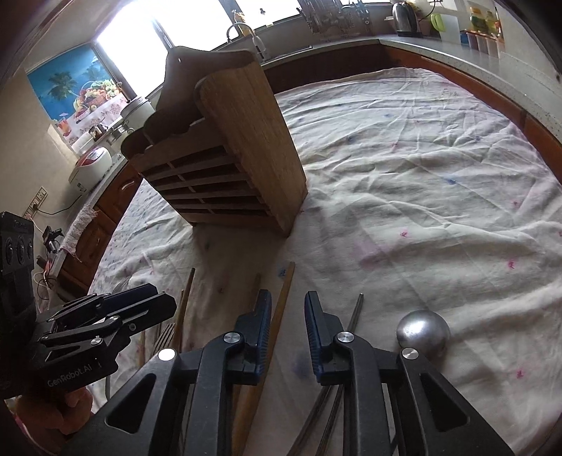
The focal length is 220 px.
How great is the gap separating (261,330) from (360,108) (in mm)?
334

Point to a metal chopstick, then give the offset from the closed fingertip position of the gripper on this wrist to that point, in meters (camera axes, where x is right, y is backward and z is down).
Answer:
(357,312), offset (0.044, 0.002, 0.009)

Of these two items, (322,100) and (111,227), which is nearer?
(322,100)

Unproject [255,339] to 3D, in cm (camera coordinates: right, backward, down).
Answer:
(-1.2, -8.1, 4.0)

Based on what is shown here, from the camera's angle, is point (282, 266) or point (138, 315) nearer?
point (138, 315)

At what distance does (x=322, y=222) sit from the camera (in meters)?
0.18

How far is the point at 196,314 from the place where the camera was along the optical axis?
173 mm

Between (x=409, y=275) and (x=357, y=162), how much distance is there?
0.13 metres

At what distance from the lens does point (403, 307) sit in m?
0.12

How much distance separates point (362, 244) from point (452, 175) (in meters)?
0.12

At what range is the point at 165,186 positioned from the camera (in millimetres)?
189

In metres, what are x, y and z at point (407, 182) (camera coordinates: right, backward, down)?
(0.109, -0.167, -0.052)

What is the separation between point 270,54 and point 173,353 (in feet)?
5.43

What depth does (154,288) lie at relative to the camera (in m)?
0.16

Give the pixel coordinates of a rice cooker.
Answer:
[89,164]

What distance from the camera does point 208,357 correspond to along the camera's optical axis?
0.219ft

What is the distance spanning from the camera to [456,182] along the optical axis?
145 millimetres

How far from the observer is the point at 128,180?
93.5 cm

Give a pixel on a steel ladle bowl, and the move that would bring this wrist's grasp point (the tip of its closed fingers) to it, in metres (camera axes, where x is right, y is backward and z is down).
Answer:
[423,332], offset (0.080, 0.030, 0.017)

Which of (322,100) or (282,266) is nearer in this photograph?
(282,266)
